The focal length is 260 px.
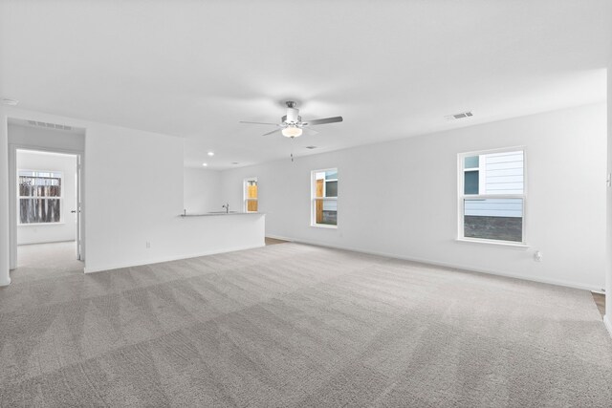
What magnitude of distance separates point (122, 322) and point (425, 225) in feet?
16.7

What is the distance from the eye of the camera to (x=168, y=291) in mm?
3529

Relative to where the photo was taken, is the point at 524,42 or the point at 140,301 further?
the point at 140,301

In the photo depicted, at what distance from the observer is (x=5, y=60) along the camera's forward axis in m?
2.56

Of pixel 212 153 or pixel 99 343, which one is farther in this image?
pixel 212 153

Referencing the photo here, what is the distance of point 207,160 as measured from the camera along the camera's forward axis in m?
8.52

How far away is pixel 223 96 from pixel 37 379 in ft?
10.3

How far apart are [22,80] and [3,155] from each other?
156cm

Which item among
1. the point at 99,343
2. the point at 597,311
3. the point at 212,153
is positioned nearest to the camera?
the point at 99,343

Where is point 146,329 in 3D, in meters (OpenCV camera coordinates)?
(-1.50, 1.18, 2.48)

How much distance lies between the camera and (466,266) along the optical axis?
480cm

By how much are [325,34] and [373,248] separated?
195 inches

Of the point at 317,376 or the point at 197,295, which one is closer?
the point at 317,376

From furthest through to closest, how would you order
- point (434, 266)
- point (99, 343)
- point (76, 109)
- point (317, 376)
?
point (434, 266), point (76, 109), point (99, 343), point (317, 376)

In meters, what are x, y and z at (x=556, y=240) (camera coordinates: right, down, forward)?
(3.75, 0.55, 3.97)

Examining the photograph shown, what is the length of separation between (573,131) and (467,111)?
147 cm

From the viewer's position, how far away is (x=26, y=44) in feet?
7.53

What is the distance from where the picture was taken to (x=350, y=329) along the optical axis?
2508 millimetres

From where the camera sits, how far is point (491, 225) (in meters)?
4.76

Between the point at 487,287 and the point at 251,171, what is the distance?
7.84m

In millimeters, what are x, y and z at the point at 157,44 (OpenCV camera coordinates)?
(-1295, -1390, 2301)

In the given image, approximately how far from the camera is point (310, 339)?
7.57 feet

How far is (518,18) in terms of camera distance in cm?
199
